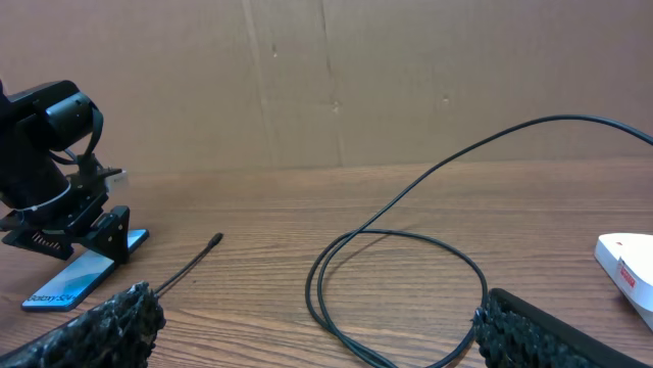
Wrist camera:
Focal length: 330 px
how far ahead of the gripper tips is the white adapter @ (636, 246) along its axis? ~185 mm
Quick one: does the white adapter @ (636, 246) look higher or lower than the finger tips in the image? higher
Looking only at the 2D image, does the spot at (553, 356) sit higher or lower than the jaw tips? lower
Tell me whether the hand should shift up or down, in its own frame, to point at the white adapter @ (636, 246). down
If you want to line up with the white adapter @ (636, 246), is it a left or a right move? right
